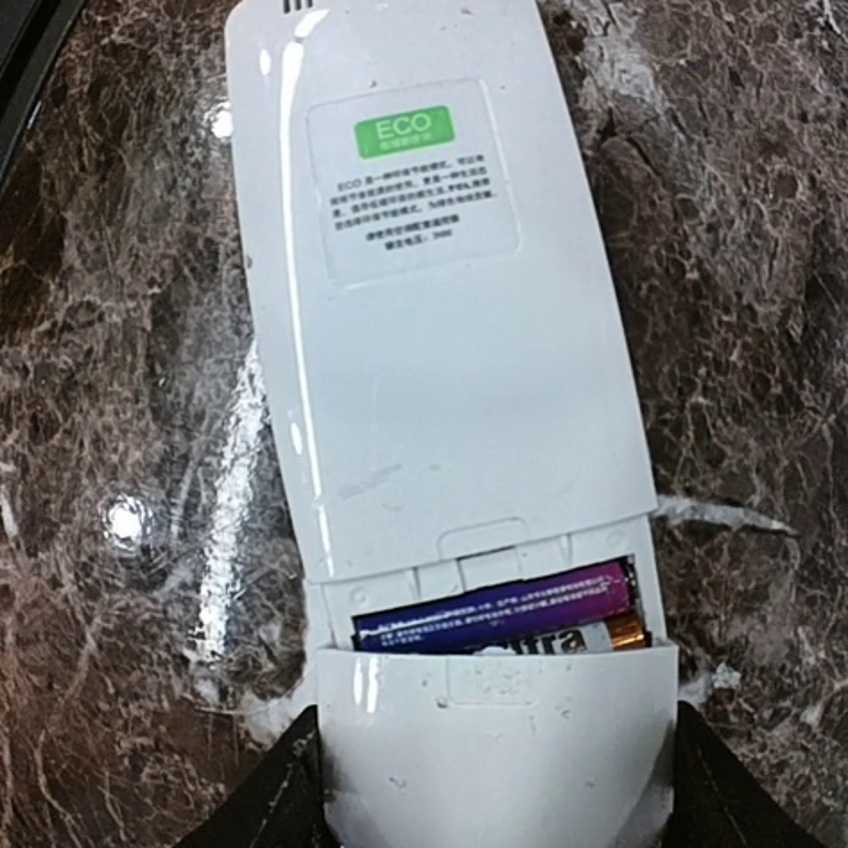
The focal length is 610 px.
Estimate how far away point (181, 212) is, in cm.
10.3
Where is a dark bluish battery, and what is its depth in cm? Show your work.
Location: (504, 612)
Opposite edges: (358, 646), (632, 584)
Size in the image = sqrt((632 - 358)^2 + (646 - 584)^2) = 281 px
Real size: about 4.3 cm
Depth = focal length * real size / size in the image = 610 * 4.3 / 281 = 9.3 cm
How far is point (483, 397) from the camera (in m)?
0.088
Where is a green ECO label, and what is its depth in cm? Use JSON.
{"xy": [422, 128], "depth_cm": 8.8}
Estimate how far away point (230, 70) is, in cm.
8.5
